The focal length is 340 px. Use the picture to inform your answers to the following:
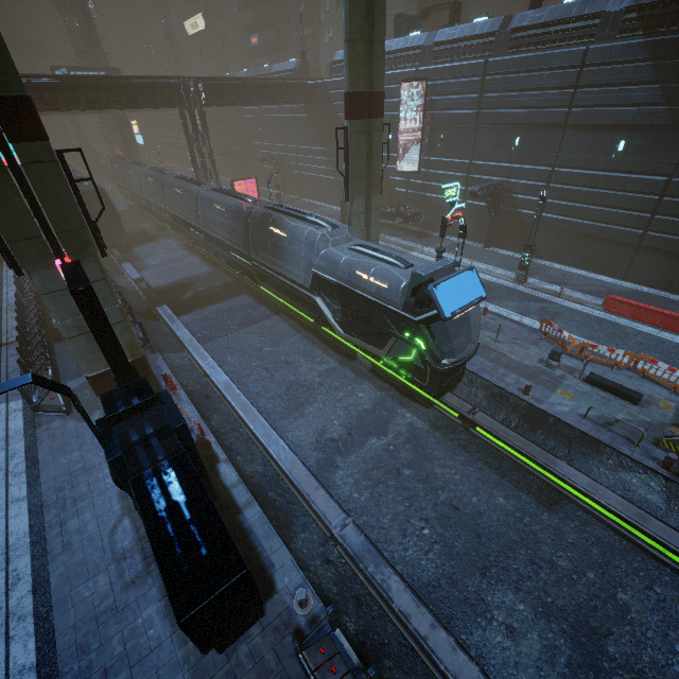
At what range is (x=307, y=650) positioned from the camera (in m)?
6.80

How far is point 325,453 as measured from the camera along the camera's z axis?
12781 millimetres

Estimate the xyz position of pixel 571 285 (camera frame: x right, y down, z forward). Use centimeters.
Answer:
(1439, -333, 2108)

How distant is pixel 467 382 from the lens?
1484cm

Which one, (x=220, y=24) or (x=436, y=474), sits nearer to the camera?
(x=436, y=474)

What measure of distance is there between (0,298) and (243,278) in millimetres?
15558

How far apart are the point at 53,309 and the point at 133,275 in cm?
1559

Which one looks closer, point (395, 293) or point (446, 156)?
point (395, 293)

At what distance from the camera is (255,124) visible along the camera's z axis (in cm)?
4684

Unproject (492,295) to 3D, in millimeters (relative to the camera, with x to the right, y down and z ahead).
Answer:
(9208, -2644, 20391)

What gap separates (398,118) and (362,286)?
2232 centimetres

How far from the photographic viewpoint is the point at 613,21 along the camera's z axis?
17.8 m

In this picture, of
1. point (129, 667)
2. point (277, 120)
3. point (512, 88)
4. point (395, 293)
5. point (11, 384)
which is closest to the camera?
point (11, 384)

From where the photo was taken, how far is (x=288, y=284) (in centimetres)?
1873

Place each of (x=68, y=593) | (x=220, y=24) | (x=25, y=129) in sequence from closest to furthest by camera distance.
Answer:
(x=68, y=593) < (x=25, y=129) < (x=220, y=24)

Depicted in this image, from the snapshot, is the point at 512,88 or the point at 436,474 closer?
the point at 436,474

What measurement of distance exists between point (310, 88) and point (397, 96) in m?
11.5

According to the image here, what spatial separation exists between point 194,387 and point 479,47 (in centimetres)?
2816

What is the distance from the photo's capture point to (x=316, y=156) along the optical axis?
39.5 m

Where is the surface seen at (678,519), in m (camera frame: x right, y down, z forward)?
(10.03, 5.32, 10.05)

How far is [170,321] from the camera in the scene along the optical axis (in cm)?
1983

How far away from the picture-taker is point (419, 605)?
8219 millimetres

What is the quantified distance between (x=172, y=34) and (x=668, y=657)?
310 ft
